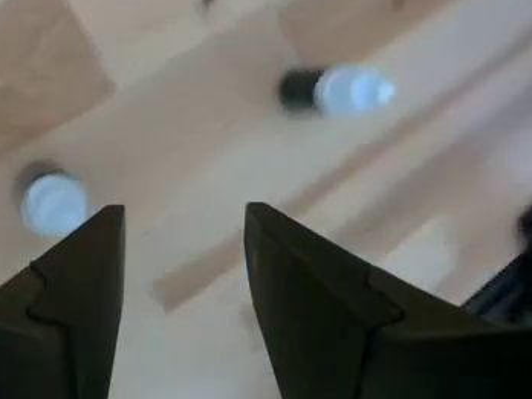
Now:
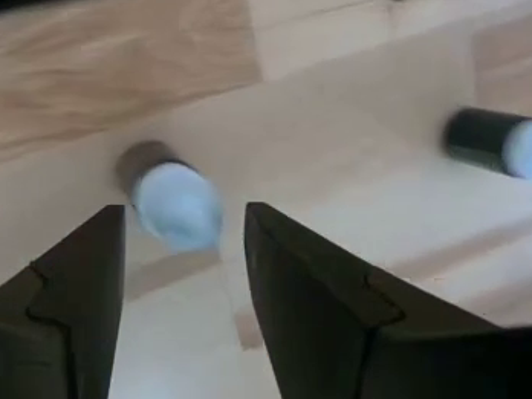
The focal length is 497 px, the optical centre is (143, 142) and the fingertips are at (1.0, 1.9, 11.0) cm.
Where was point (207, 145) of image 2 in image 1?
[85, 154]
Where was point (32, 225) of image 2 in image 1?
out of view
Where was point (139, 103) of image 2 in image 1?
[20, 134]
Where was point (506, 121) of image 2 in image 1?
[315, 75]
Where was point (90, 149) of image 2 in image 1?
out of view
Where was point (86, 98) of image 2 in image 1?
out of view
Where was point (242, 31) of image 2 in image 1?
[88, 57]
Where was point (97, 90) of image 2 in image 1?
out of view
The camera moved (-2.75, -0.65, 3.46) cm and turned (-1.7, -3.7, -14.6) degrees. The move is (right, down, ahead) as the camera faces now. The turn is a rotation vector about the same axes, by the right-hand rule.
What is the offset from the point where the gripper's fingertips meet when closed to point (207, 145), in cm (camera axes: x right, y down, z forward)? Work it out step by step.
Same point in image 1: (85, 154)
Lens distortion: small
With the camera's turn undone = (85, 154) rotated by (1.7, 3.7, 14.6) degrees = (118, 129)
Parallax in x = 118 - 207 = -89 px
Pixels from centre = 118 - 143 = -25 px
Depth = (focal length * move right - pixels from centre * move ahead) / parallax = (497 * (-2.75) - (-25) * 3.46) / (-89) = (-1366.75 - (-86.5)) / (-89) = -1280.25 / (-89) = 14.4 cm
Right of the camera = (x - centre x) * depth / focal length = (207 - 143) * 14.4 / 497 = 1.9 cm
Down from the camera = (y - centre y) * depth / focal length = (145 - 142) * 14.4 / 497 = 0.1 cm
Offset = (right, down, depth) - fingertips = (1.9, 0.1, 14.4) - (1.0, 1.9, 11.0) = (0.9, -1.8, 3.4) cm
Is that point where the fingertips would close? no
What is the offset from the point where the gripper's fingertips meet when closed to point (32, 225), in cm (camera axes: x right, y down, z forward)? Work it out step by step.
Same point in image 1: out of view, so can't triangulate
Depth ~ 14.2 cm
Right of the camera = (x - centre x) * depth / focal length = (32 - 143) * 14.2 / 497 = -3.2 cm
Down from the camera = (y - centre y) * depth / focal length = (225 - 142) * 14.2 / 497 = 2.4 cm
Offset = (right, down, depth) - fingertips = (-3.2, 2.4, 14.2) - (1.0, 1.9, 11.0) = (-4.2, 0.5, 3.2) cm
Is that point where the fingertips would close? no
